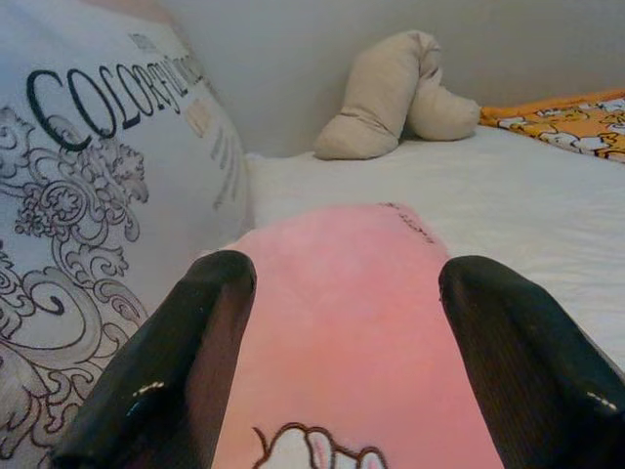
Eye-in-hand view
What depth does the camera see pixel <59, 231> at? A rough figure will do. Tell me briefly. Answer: Close to 243 millimetres.
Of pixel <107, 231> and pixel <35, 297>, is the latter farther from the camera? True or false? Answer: false
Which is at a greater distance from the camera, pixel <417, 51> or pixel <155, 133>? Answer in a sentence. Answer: That's pixel <417, 51>.
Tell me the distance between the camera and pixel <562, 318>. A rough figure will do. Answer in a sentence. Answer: It's 69 millimetres away.
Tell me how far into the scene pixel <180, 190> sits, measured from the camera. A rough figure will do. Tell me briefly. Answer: Estimated at 444 millimetres.
